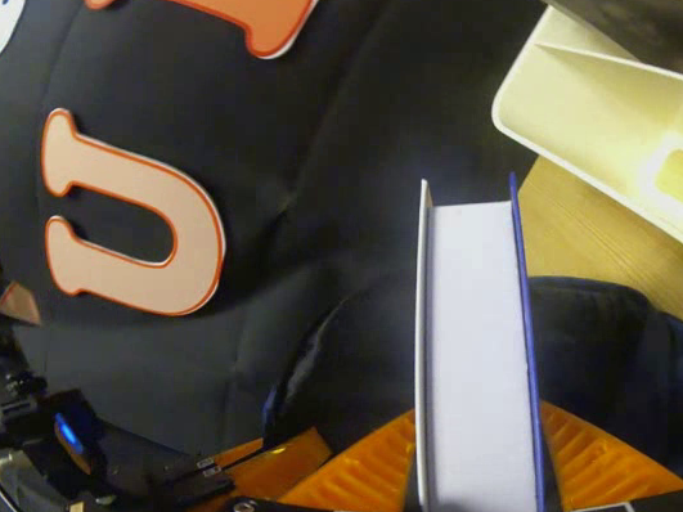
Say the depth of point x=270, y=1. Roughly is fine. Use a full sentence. From the viewpoint of this photo, point x=270, y=1 is 0.37 m away.
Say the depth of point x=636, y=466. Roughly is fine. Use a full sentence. From the viewpoint of this photo, point x=636, y=466 is 0.08 m away.
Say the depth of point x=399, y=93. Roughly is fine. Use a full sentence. From the viewpoint of this photo, point x=399, y=93 is 0.42 m away.
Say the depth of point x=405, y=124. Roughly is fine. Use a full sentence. From the viewpoint of this photo, point x=405, y=124 is 0.44 m away.
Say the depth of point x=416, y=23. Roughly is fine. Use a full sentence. From the viewpoint of this photo, point x=416, y=23 is 0.39 m away.
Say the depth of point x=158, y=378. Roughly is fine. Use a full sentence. From the viewpoint of this photo, point x=158, y=378 is 0.59 m away.
